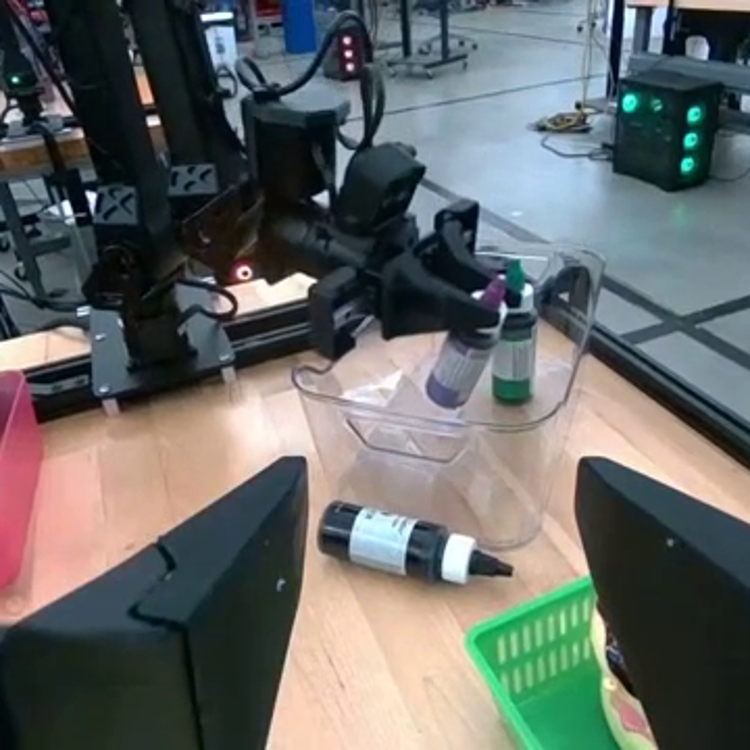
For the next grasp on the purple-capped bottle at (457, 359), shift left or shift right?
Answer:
From what I can see, right.
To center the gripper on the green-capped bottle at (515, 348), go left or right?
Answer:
From what I can see, right.
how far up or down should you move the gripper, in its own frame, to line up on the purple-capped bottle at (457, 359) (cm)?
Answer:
Shift 10.8 cm down.
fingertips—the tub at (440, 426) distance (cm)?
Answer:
I'd put it at 27.7 cm.
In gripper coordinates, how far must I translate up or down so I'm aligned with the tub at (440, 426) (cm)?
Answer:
It's 11.0 cm down in the gripper's frame.
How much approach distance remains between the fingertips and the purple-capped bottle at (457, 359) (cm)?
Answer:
36.1 cm along the approach axis.
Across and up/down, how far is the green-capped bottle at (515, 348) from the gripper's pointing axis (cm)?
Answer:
Go 8.5 cm right and 10.8 cm down.
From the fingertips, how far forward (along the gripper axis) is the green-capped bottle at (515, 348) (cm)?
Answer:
The green-capped bottle at (515, 348) is 38.4 cm ahead.
